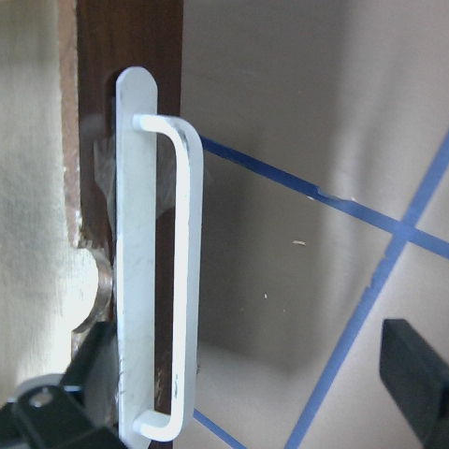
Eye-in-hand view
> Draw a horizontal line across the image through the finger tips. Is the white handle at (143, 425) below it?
Yes.
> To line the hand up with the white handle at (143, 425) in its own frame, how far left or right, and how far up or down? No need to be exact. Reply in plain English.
The alignment correction needed for the white handle at (143, 425) in the gripper's own frame is 5 cm to the left and 8 cm down.
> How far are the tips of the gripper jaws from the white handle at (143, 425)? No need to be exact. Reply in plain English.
The white handle at (143, 425) lies roughly 10 cm from the fingertips.
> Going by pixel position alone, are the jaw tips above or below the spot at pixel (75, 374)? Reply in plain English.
In the photo, the jaw tips are above the spot at pixel (75, 374).
